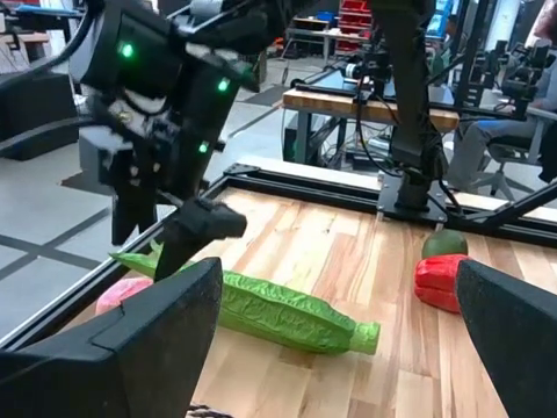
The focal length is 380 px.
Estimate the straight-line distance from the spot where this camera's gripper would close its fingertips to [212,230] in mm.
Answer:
234

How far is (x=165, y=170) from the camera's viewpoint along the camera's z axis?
0.338 metres

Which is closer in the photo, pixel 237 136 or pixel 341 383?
pixel 341 383

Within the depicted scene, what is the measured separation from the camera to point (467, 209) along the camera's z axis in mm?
657

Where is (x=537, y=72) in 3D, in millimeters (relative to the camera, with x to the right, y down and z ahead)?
(1039, -548, 1409)

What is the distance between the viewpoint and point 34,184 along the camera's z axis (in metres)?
2.623

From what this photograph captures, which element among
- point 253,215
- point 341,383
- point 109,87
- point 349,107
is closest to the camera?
point 109,87

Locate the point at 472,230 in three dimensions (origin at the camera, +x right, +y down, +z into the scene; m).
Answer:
(0.344, 0.038, 0.634)

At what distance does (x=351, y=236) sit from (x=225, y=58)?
38.5 centimetres

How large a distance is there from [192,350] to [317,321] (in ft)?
1.039

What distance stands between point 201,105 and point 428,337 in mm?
353

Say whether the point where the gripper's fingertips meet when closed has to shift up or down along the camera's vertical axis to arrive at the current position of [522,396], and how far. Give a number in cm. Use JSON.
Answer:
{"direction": "down", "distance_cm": 2.0}

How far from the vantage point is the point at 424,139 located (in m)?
0.582

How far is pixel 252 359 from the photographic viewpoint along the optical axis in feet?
1.301

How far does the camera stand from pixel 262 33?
320 mm

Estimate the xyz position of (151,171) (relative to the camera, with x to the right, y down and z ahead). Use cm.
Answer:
(-11.0, -3.3, 34.0)

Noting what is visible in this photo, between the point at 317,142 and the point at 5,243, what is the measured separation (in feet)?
5.547

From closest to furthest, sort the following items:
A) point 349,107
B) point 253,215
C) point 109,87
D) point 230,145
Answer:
point 109,87, point 253,215, point 349,107, point 230,145

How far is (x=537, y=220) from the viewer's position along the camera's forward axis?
2.109 feet

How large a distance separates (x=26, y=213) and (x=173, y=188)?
2.386 meters

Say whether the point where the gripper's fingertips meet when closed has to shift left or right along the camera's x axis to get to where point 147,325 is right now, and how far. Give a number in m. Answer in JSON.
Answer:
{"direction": "left", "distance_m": 0.043}

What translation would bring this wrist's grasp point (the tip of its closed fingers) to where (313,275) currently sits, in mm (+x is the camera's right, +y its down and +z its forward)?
(30, 73, 414)

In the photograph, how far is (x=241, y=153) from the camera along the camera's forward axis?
318.9 cm

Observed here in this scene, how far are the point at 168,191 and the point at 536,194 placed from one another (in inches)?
22.58

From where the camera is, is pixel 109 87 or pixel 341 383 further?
pixel 341 383

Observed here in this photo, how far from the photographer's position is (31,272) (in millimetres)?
1822

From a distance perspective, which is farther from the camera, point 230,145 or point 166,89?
point 230,145
